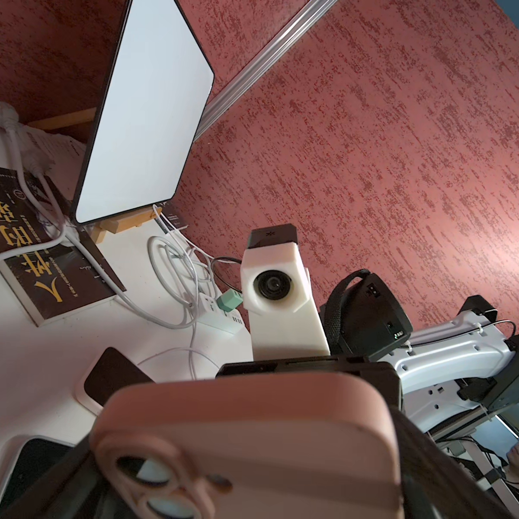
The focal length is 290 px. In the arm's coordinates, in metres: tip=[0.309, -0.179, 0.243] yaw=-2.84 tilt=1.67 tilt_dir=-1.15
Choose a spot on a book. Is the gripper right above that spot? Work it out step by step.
Book: at (20, 242)
Going straight down, the gripper lands: below the image
Offset right in the image ~ -0.166 m
Offset up in the image ~ 0.251 m
Image right, in the arm's axes = (cos(yaw), sin(yaw)) = (cos(-2.84), sin(-2.84)) = (-0.955, -0.297)
Image up, in the arm's axes = (-sin(yaw), cos(yaw)) = (0.297, -0.955)
Move = offset right * image right + offset up * image up = -0.166 * (-0.955, -0.297) + 0.251 * (0.297, -0.955) = (0.233, -0.190) m
New position = tip + move = (0.309, -0.179) + (0.233, -0.190) = (0.542, -0.369) m
Length of the move = sqrt(0.233**2 + (-0.190)**2) = 0.301 m
Lined up (within 0.02 m)? 0.301 >= 0.02, so no
